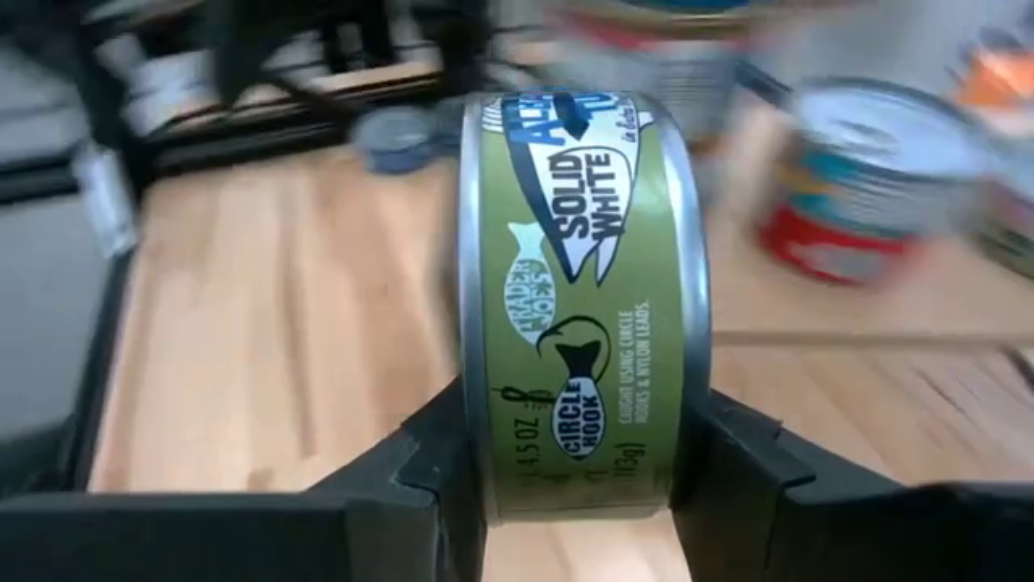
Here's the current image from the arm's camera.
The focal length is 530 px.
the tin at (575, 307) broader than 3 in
No.
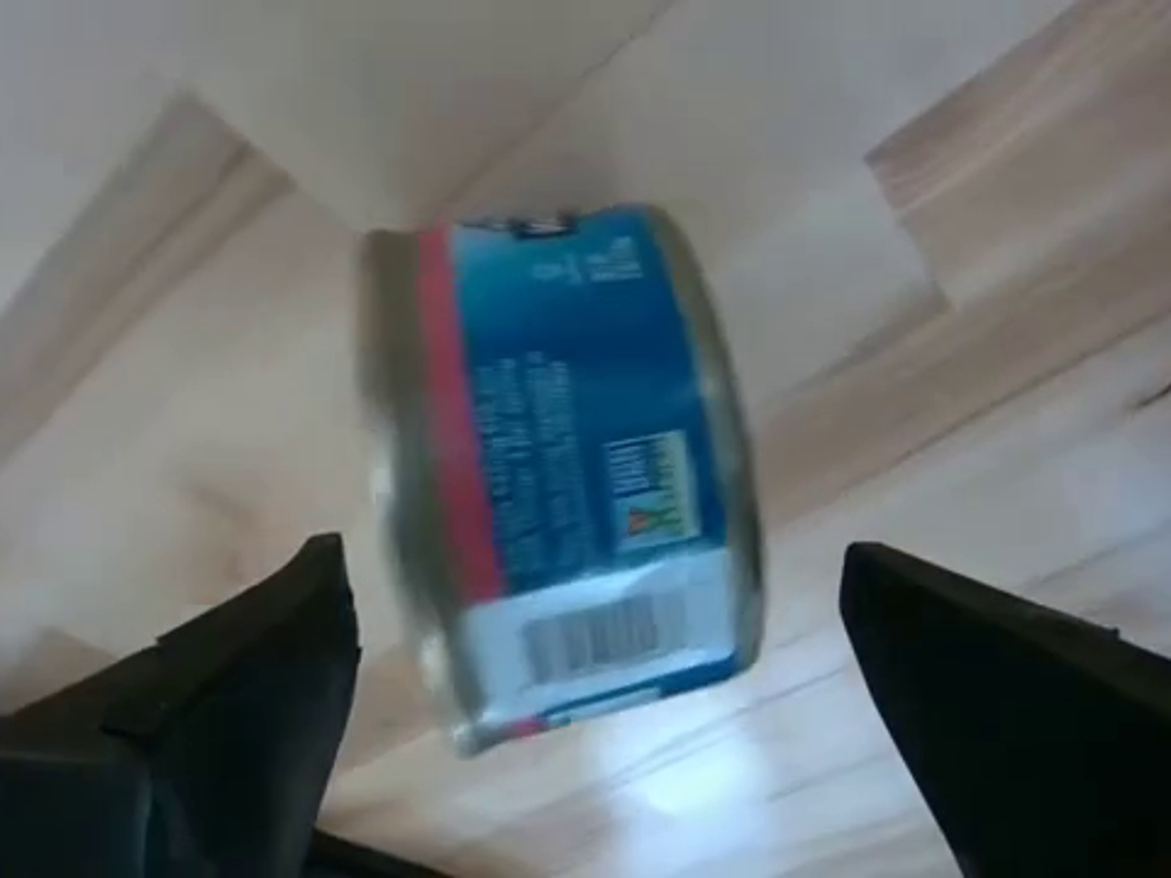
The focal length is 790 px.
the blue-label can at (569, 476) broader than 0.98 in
Yes.
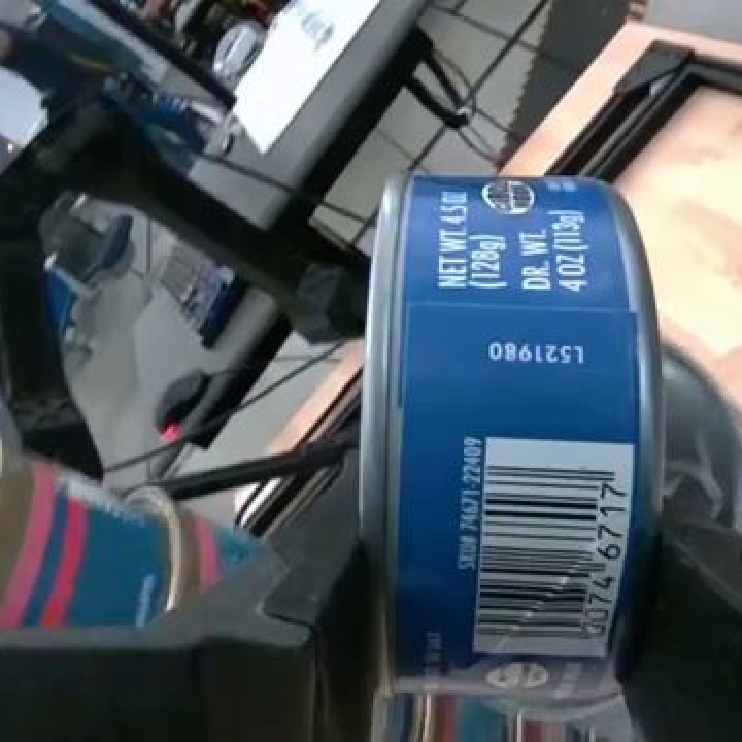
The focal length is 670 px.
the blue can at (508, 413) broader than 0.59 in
Yes.
